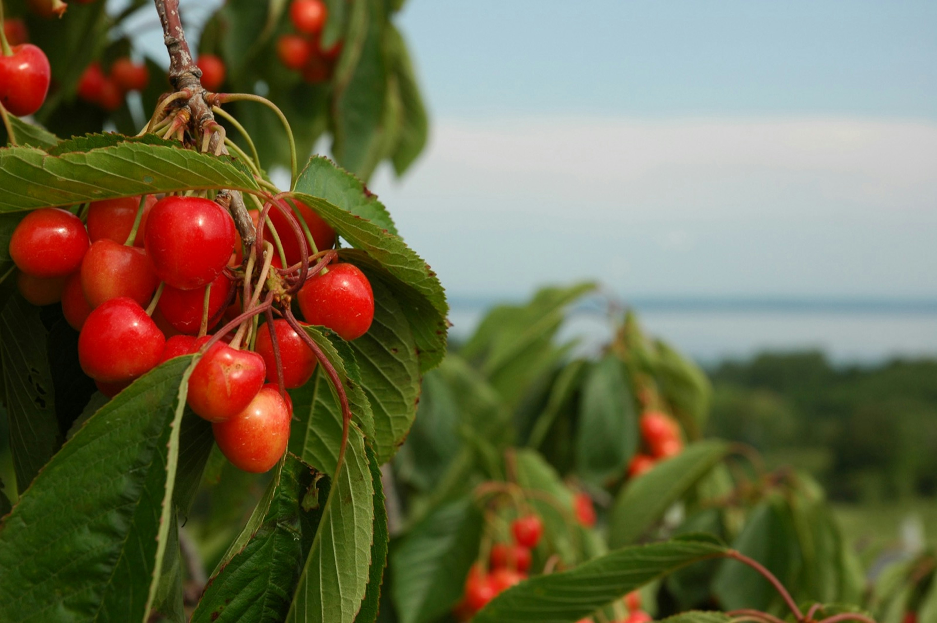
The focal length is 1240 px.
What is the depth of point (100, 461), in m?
0.269
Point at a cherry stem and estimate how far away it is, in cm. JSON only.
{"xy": [331, 378], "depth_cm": 29.4}
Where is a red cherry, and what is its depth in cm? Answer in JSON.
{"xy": [188, 240], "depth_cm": 27.7}
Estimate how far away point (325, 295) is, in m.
0.302
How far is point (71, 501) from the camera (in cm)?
26.7
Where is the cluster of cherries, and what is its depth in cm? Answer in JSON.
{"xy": [192, 305], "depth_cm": 29.4}
